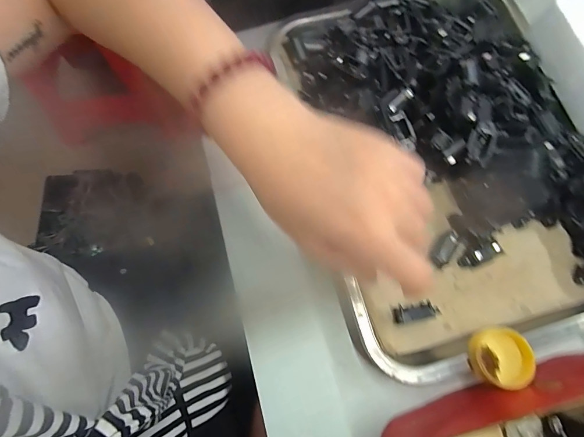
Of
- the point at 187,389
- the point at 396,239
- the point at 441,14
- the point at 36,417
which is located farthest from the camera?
the point at 187,389

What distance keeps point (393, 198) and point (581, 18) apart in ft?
0.95

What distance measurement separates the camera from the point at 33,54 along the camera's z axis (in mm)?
220

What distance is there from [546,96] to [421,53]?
4.38 inches

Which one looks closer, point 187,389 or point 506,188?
point 506,188

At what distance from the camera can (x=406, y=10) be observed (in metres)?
0.33

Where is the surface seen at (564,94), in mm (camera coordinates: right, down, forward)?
(234, -107, 296)

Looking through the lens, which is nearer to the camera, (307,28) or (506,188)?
(506,188)

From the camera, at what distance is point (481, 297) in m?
0.29

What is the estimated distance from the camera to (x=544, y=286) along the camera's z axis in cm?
29.2

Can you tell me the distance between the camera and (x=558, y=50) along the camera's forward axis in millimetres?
300

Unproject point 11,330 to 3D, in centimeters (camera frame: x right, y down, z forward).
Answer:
(-16.3, 6.5, 20.0)

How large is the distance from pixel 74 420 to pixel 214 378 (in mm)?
187

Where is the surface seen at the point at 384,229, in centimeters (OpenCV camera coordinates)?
(4.7, 0.5, 17.5)

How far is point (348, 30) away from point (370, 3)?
4.9 cm

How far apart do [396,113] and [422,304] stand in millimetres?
161

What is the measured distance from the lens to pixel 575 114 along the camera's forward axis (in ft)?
0.96

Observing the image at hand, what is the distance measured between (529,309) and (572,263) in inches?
2.30

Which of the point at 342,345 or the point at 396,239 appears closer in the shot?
the point at 396,239

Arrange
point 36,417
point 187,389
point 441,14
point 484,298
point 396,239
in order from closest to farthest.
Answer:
1. point 396,239
2. point 36,417
3. point 484,298
4. point 441,14
5. point 187,389

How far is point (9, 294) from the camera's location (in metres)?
0.20

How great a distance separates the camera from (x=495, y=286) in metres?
0.29

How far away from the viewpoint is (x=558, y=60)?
30.1 centimetres
